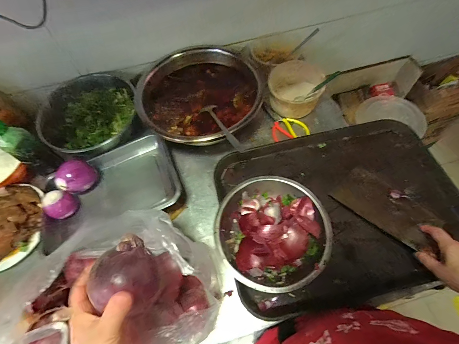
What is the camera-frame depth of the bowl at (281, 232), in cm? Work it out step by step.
Edges: (213, 235), (333, 235)
Actual size parallel to the image plane ≈ 26.8 cm
Size in pixels = 333 - 213 = 120 px
Focal length ≈ 250 px
Distance from the camera = focal length · actual size / size in pixels = 250 · 26.8 / 120 = 55.8 cm
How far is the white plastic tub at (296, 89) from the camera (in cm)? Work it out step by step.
Edges: (297, 59), (297, 119)
Actual size parallel to the image plane ≈ 17.5 cm
Size in pixels = 119 - 59 = 60 px
Distance from the camera = focal length · actual size / size in pixels = 250 · 17.5 / 60 = 72.9 cm
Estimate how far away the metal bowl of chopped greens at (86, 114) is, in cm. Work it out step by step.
Edges: (37, 113), (135, 113)
Actual size parallel to the image plane ≈ 28.6 cm
Size in pixels = 135 - 37 = 98 px
Distance from the camera = focal length · actual size / size in pixels = 250 · 28.6 / 98 = 73.0 cm
